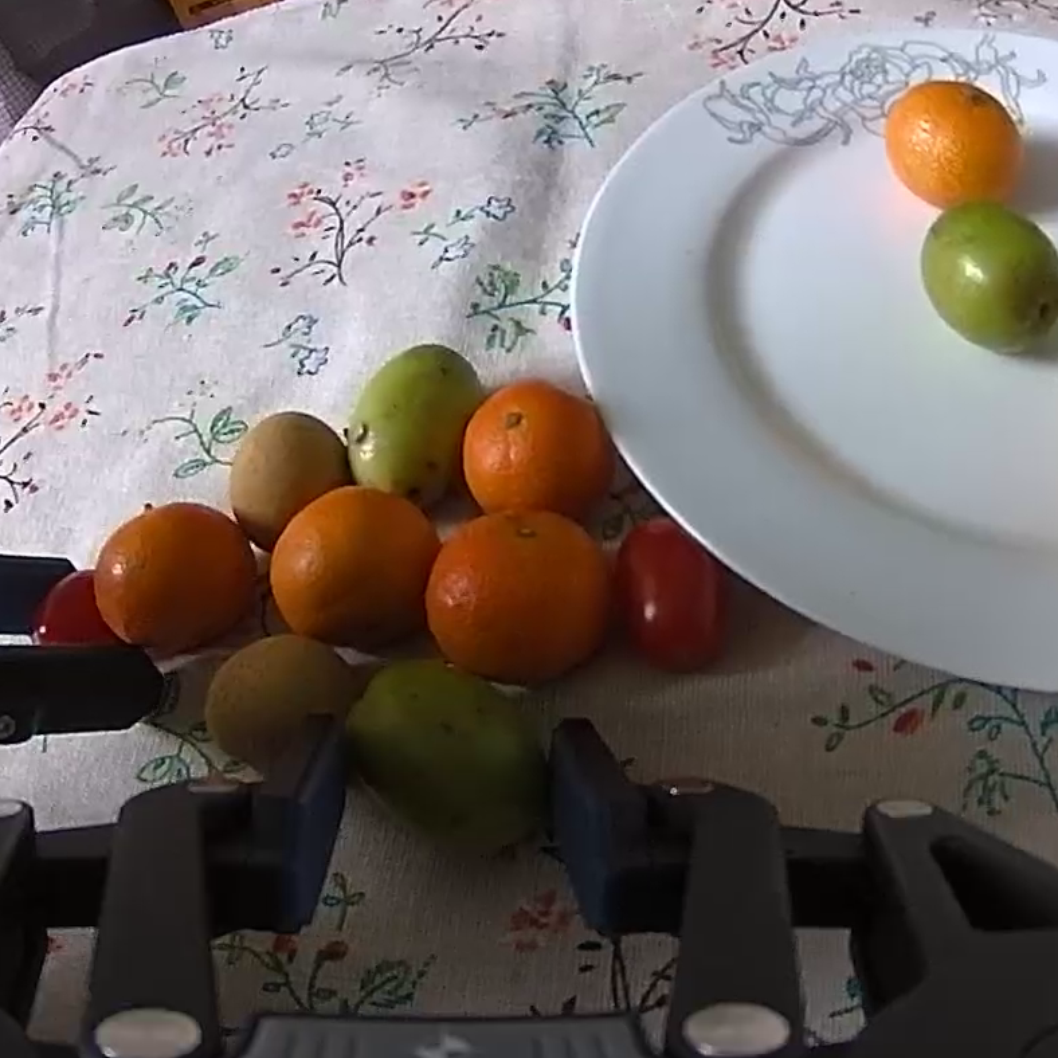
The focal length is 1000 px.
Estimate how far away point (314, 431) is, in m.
0.20
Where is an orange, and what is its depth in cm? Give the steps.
Pixel: (517, 607)
Edge pixels: (426, 598), (608, 598)
Size in the image = 608 - 426 = 182 px
Real size ≈ 3.1 cm
Depth = focal length * real size / size in the image = 1000 * 3.1 / 182 = 17.0 cm
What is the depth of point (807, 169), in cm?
23.0
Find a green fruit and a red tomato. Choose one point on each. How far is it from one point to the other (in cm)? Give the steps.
Green fruit: at (442, 745), depth ≈ 15.3 cm
Red tomato: at (666, 576), depth ≈ 16.6 cm
Difference in the image plane ≈ 4.6 cm
Depth difference = 16.6 - 15.3 = 1.3 cm
Total distance = sqrt(difference in the image plane^2 + depth difference^2) = sqrt(4.6^2 + 1.3^2) = 4.8 cm
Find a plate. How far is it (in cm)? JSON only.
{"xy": [897, 479], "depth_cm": 17.5}
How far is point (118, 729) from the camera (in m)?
0.19
